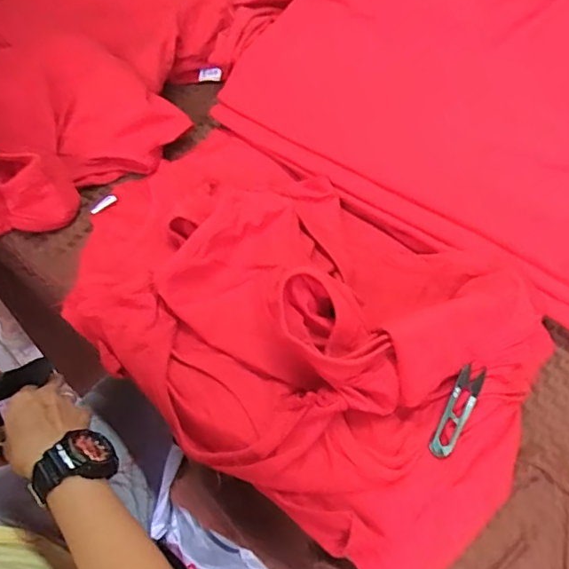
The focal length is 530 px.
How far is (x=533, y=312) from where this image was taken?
1.742ft

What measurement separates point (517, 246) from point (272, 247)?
0.294m

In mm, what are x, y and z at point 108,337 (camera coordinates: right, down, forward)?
(-182, 55, 541)

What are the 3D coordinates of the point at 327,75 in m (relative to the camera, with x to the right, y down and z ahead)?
(0.059, -0.285, 0.724)

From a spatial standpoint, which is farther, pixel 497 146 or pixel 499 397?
pixel 497 146

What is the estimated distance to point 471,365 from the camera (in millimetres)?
527

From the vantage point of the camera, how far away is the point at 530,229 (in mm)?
635

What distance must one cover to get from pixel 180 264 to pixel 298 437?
0.206 meters

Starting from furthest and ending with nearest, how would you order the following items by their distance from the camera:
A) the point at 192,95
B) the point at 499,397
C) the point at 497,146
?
the point at 192,95 > the point at 497,146 > the point at 499,397

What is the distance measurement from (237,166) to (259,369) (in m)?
0.259

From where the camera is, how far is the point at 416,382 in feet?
1.620

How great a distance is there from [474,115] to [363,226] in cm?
21.3

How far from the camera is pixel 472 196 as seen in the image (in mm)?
676

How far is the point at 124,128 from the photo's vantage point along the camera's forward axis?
26.32 inches

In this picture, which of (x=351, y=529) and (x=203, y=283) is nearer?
(x=351, y=529)

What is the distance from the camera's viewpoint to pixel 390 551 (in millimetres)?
465

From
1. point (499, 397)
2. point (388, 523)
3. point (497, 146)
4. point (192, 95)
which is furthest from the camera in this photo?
point (192, 95)

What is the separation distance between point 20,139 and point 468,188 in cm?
58.1

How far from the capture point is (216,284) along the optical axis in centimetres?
55.6

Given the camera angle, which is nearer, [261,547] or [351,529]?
[351,529]

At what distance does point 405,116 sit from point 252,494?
1.942 feet

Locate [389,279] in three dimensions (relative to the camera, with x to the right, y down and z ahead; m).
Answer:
(0.116, -0.006, 0.590)

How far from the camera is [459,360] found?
0.513 m
